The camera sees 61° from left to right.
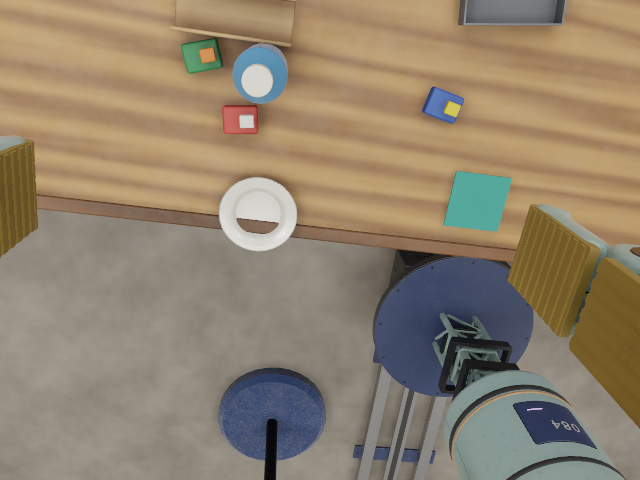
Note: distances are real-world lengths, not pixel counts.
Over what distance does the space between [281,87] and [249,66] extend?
0.07 meters

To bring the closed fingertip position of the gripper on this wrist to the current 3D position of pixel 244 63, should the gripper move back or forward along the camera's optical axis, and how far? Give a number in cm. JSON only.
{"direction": "forward", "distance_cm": 42.4}

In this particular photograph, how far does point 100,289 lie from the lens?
5.977 ft

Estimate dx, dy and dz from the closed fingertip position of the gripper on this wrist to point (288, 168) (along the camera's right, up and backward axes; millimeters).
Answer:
(-37, 100, -628)

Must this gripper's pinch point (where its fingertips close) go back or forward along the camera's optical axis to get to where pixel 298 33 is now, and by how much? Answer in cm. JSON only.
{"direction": "forward", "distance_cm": 55.8}

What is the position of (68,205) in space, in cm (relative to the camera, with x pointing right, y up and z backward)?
(-38.0, 5.2, -82.1)

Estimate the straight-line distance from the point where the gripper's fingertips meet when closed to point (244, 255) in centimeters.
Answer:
162.5

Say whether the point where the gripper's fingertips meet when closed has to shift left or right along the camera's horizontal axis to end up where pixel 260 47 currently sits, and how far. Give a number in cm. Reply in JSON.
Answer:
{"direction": "left", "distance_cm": 5.8}

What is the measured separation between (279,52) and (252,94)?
0.453 ft

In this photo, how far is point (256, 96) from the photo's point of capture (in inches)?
23.31

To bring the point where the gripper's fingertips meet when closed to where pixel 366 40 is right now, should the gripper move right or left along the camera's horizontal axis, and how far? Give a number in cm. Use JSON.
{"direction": "right", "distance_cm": 7.7}

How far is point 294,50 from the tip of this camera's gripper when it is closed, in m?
0.62

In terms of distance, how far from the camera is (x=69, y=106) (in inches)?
30.56

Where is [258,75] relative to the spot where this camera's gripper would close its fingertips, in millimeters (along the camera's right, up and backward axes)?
(-55, 167, -384)

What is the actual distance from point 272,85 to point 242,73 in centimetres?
3.6

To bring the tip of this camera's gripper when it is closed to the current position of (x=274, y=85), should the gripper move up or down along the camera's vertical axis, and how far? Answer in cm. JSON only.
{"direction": "up", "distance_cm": 17.0}

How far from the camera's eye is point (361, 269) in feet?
6.07

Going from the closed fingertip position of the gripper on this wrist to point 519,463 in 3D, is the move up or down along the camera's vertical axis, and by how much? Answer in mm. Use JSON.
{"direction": "down", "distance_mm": 420}

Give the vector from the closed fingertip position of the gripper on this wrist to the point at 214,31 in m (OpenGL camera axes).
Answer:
(-0.132, 0.275, -0.540)

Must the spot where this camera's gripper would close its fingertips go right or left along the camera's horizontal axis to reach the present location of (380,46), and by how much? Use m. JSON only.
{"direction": "right", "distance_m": 0.097}
